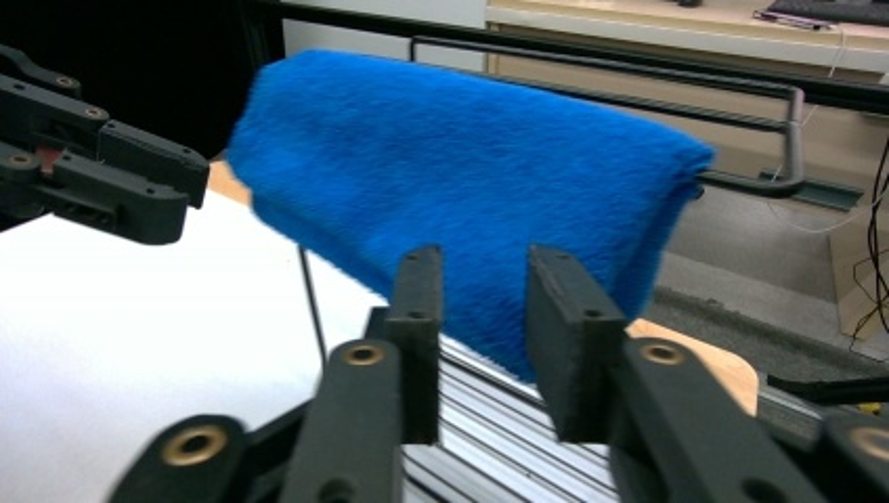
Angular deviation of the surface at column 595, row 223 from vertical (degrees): 40
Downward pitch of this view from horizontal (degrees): 36
